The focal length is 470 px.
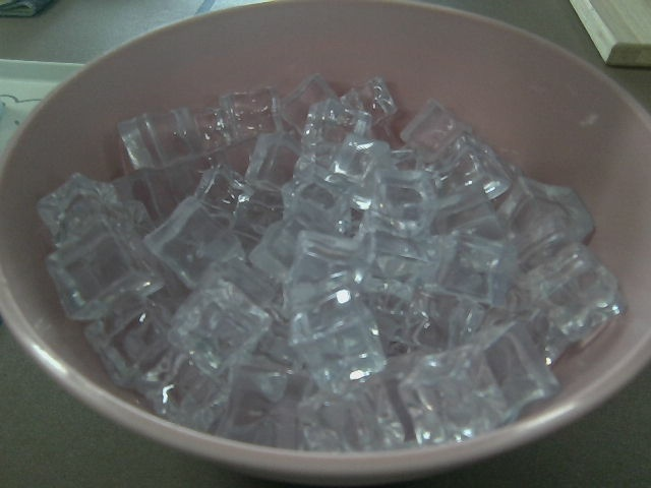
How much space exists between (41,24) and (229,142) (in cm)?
33.2

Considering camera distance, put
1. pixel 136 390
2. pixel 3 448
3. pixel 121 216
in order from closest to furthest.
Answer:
1. pixel 136 390
2. pixel 121 216
3. pixel 3 448

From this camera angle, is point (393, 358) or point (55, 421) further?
point (55, 421)

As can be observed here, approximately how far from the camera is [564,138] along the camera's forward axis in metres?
0.181

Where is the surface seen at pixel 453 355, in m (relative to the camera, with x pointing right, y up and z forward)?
(0.033, -0.028, 0.122)

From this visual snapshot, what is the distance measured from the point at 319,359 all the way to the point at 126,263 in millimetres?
66

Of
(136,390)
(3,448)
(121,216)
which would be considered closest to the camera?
(136,390)

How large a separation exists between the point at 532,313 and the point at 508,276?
0.015m

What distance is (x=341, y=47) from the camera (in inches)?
8.46

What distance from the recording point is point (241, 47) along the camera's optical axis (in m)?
0.209

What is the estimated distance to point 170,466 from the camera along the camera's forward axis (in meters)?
0.174

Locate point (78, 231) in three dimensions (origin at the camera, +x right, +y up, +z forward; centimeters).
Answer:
(-7.5, 0.5, 14.3)

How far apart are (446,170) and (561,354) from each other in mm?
84

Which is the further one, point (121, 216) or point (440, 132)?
point (440, 132)

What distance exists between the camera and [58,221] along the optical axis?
0.144 metres

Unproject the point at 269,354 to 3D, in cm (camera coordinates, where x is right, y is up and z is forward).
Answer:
(-1.6, -3.0, 13.3)

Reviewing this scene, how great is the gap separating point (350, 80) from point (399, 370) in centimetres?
14.7

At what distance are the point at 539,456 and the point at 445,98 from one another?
0.152 m

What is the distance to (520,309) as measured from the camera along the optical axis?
0.147 metres

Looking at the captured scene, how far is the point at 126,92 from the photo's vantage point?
18.7 centimetres

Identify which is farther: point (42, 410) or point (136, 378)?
point (42, 410)

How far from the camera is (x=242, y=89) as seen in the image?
0.218 m

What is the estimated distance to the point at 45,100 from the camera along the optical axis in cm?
15.9
